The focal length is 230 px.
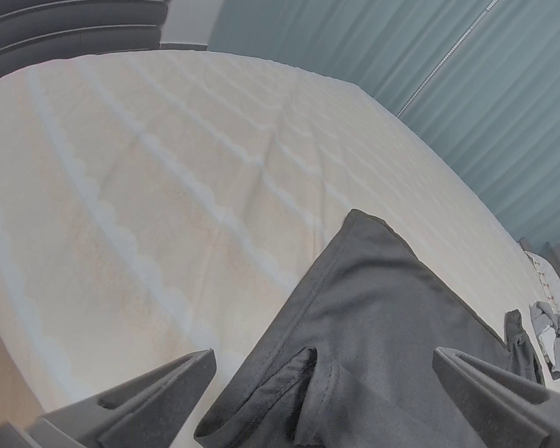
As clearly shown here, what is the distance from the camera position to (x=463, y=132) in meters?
1.080

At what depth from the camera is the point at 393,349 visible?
0.163 metres

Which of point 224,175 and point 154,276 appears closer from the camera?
point 154,276

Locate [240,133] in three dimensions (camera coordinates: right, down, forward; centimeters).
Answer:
(-5.2, -11.5, 28.4)

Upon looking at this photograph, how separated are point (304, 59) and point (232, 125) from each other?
5.232ft

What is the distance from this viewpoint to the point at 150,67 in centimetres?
31.0

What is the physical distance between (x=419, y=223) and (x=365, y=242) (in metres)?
0.188

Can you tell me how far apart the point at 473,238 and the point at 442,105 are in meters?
1.107

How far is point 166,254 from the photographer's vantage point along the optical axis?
15.0 cm

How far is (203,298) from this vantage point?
5.58 inches

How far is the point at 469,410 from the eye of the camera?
44 millimetres

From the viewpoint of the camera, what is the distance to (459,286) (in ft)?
0.922

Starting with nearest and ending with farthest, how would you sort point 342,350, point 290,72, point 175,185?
point 342,350 → point 175,185 → point 290,72

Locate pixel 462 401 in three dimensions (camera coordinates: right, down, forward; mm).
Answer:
(62, 62, 49)

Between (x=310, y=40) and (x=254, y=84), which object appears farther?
(x=310, y=40)

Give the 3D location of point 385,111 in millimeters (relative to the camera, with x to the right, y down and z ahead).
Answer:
(532, -608, 1049)

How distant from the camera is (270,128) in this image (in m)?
0.320

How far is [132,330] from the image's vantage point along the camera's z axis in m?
0.113

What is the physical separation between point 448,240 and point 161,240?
0.458 m

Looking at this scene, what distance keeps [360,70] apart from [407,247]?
149.8cm

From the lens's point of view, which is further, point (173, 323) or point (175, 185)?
point (175, 185)

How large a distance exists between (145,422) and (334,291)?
0.159 meters

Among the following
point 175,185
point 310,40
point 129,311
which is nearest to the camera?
point 129,311
